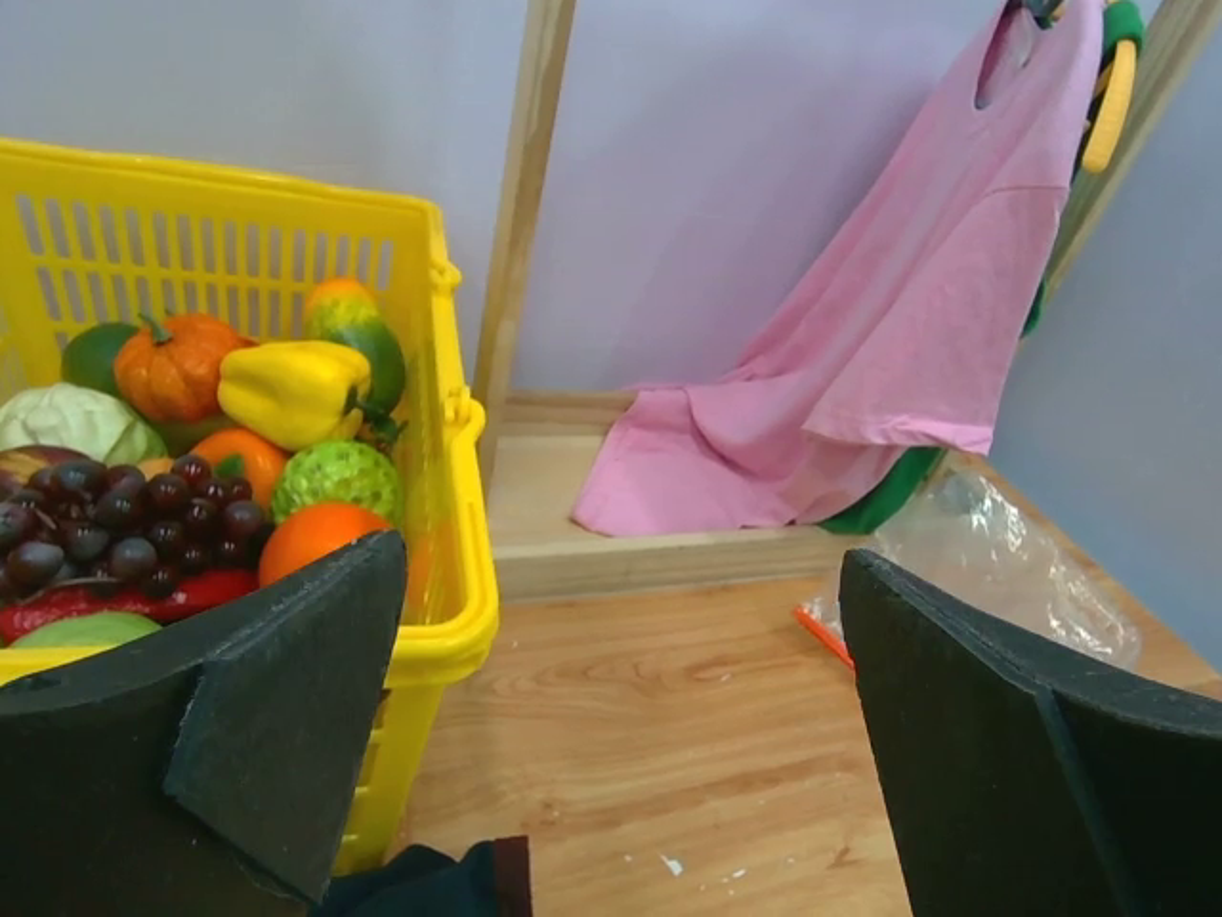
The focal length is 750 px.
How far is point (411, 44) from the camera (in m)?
0.566
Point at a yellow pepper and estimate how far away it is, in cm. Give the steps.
Position in the image: (294, 392)
Edge pixels: (218, 395), (367, 395)
Span in pixels = 367 - 218 = 149 px
Real span ≈ 9.2 cm
Distance from the camera = focal length * real span / span in pixels = 750 * 9.2 / 149 = 46.3 cm
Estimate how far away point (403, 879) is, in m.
0.354
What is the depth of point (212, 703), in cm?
8.2
